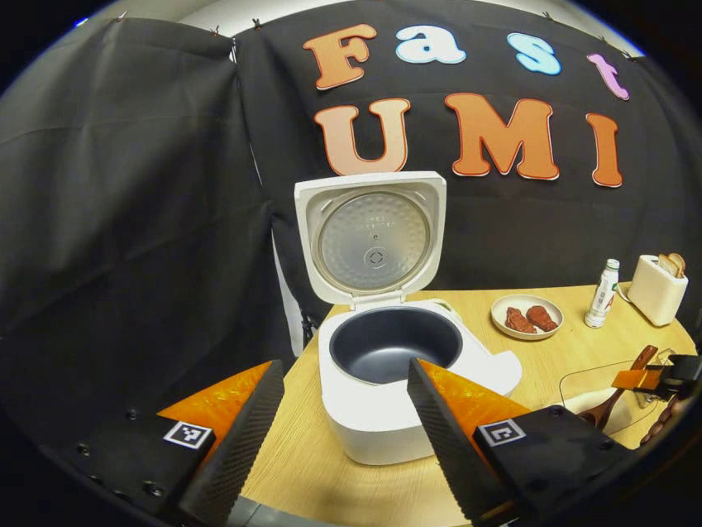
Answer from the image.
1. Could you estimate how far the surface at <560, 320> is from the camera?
50.5 cm.
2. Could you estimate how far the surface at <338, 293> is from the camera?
48.1 cm.
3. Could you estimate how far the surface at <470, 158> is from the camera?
68.4 cm.
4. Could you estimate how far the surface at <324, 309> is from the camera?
118.7 cm.
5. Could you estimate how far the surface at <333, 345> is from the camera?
40.1 cm.
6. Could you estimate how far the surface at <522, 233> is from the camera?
71.0 cm.
